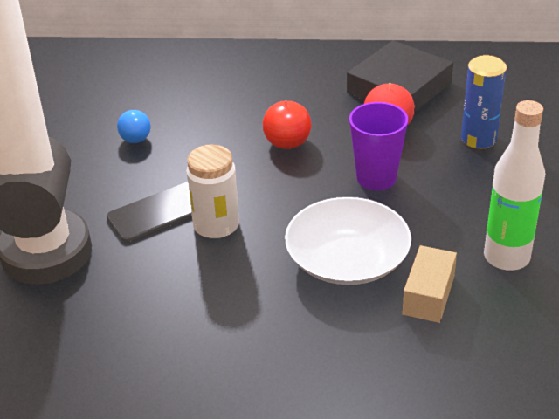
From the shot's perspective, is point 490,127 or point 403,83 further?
point 403,83

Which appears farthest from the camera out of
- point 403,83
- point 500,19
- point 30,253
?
point 500,19

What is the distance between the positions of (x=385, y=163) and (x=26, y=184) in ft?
1.60

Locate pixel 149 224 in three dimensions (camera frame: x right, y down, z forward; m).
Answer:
(-0.177, 0.021, 1.352)

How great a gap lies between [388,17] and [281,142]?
56.5 cm

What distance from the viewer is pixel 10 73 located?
1107 mm

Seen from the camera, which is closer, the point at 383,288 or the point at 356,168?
the point at 383,288

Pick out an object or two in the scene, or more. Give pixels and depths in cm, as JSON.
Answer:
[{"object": "cup", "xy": [377, 148], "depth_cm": 134.5}, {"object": "box", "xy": [429, 284], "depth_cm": 119.6}]

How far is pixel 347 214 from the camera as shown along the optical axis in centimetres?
133.7

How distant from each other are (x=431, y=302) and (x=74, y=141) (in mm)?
637

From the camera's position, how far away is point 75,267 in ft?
4.22

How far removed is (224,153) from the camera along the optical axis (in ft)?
4.22

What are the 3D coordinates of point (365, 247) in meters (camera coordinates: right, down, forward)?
(0.114, 0.050, 1.307)

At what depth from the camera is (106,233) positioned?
4.440 feet

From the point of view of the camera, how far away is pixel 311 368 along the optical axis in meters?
1.16

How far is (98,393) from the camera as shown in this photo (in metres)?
1.14

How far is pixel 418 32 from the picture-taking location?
6.308 ft

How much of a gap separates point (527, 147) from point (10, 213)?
2.062 ft
